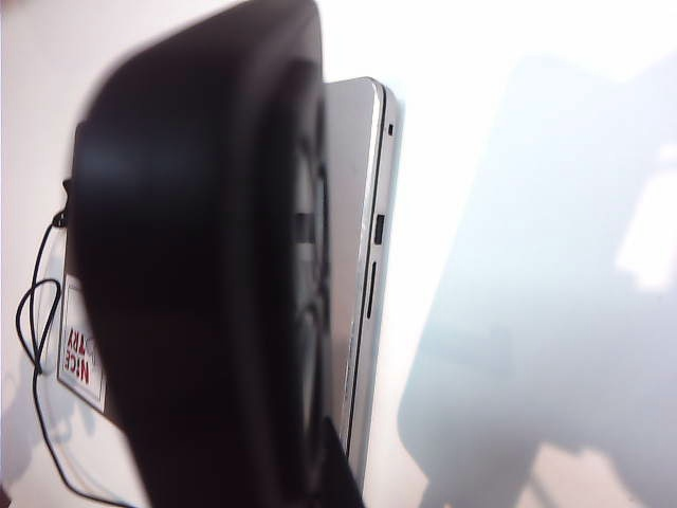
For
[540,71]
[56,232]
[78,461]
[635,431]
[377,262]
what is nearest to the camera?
[635,431]

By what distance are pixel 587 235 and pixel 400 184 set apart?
0.081 meters

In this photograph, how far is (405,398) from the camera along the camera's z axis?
208 millimetres

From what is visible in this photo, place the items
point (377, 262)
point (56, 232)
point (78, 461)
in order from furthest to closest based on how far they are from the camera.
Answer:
point (56, 232)
point (78, 461)
point (377, 262)

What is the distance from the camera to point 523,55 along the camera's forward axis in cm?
18.1

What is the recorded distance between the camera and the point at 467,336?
191 millimetres

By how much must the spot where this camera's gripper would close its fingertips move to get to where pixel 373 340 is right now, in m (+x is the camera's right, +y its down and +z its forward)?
(0.022, 0.003, 0.122)

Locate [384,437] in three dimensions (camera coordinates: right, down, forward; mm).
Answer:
(18, 83, 215)

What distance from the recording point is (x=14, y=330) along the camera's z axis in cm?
56.9

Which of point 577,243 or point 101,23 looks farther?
point 101,23

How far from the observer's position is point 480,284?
0.189m

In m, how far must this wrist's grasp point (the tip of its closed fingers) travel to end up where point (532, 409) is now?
0.110

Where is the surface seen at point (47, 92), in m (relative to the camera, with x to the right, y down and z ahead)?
(-0.326, -0.175, 0.529)

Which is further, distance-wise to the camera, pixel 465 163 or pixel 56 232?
pixel 56 232

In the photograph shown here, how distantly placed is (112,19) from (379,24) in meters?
0.311

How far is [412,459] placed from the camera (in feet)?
0.675

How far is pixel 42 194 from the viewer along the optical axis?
0.523 m

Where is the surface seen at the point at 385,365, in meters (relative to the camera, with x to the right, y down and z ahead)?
(0.018, 0.051, 0.217)

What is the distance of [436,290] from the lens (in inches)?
7.96

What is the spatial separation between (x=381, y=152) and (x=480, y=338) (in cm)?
8.7

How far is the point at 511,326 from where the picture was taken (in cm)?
18.0

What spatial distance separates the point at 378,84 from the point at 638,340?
13.6 cm

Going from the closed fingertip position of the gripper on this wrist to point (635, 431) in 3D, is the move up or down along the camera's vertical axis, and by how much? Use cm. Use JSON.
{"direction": "down", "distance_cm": 1.9}

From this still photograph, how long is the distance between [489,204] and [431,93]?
0.186ft

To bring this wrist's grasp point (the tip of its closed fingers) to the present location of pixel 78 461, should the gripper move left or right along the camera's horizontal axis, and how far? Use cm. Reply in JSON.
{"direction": "left", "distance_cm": 23.1}

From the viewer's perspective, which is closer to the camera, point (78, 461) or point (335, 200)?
point (335, 200)

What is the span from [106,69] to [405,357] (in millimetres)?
385
